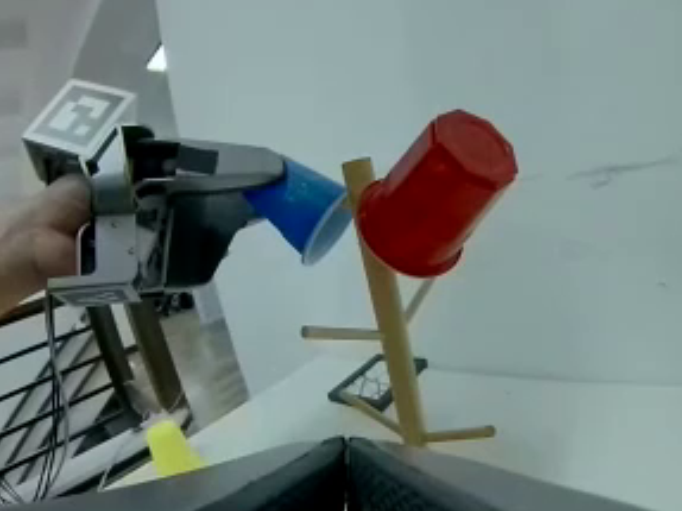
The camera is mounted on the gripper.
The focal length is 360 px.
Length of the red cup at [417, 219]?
93 mm.
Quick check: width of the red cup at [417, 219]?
51 mm.
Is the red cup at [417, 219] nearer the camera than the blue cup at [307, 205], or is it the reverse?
The red cup.
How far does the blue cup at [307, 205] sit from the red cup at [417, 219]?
97 mm.
